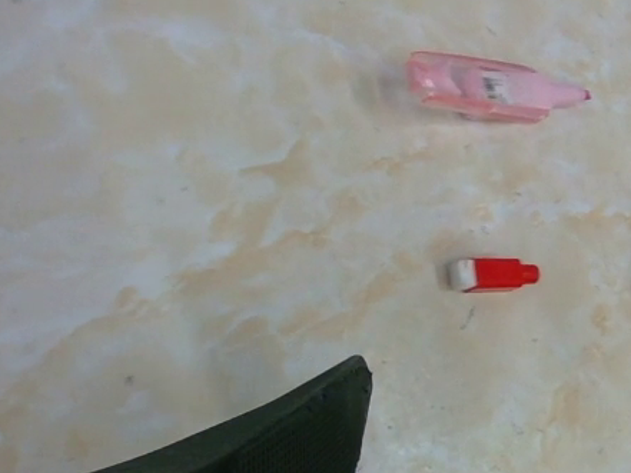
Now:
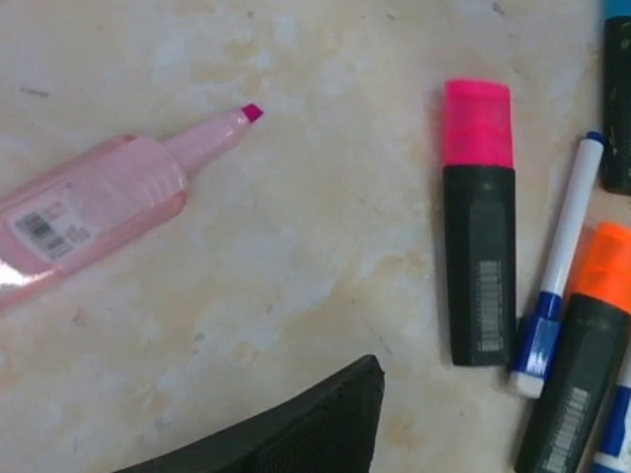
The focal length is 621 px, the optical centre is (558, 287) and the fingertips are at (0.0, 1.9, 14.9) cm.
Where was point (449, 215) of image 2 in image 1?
out of view
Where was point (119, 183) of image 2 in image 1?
[527, 87]
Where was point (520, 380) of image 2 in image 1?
out of view
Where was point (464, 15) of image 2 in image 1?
out of view
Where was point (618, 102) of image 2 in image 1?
out of view
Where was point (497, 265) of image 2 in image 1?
out of view
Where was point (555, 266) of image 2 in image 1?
out of view
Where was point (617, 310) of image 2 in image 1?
out of view
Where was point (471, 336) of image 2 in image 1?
out of view
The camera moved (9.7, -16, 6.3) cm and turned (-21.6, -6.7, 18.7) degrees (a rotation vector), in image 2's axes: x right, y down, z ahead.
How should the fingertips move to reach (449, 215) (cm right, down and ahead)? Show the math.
Match in image 1: out of view, so can't triangulate
Estimated depth ≈ 22.4 cm
Right of the camera = (x - centre x) * depth / focal length = (449 - 558) * 22.4 / 621 = -3.9 cm
Down from the camera = (y - centre y) * depth / focal length = (215 - 287) * 22.4 / 621 = -2.6 cm
Offset = (right, down, depth) - fingertips = (-3.9, -2.6, 22.4) - (0.0, 1.9, 14.9) = (-3.9, -4.5, 7.5) cm
Between the fingers? no
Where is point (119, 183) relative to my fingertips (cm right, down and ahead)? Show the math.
Match in image 1: (527, 87)
Lens distortion: small
With the camera's turn undone = (527, 87) rotated by (21.6, 6.7, -18.7) degrees = (480, -202)
Shift in y = -202 - 183 = -385 px
Pixels from centre = -202 - 287 = -489 px
Depth = (focal length * move down - pixels from centre * move ahead) / shift = (621 * (-16) - (-489) * 6.3) / (-385) = (-9936 - (-3080.7)) / (-385) = -6855.3 / (-385) = 17.8 cm
Right of the camera ≈ -12.8 cm
Down from the camera ≈ -3.0 cm
Offset = (right, down, depth) - fingertips = (-12.8, -3.0, 17.8) - (0.0, 1.9, 14.9) = (-12.8, -4.9, 2.9) cm
Between the fingers? no
